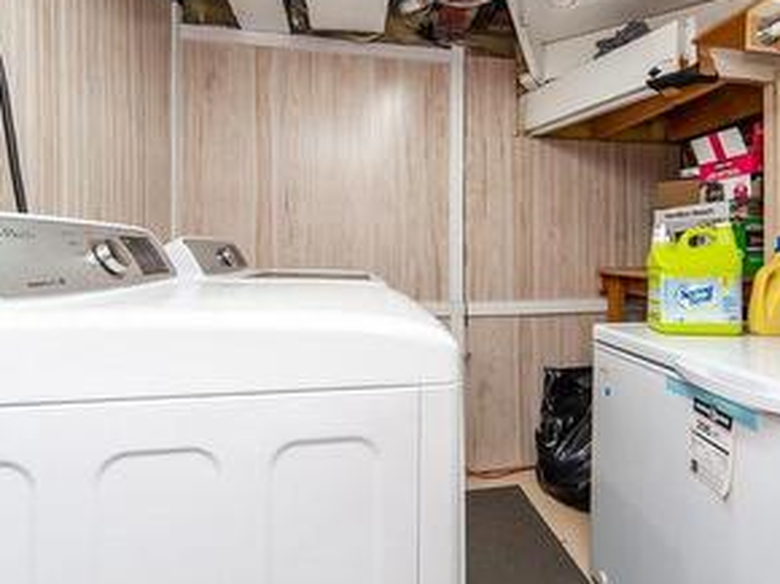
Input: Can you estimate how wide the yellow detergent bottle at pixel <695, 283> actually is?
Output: 0.8 ft
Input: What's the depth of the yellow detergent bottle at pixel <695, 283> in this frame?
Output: 5.5 ft
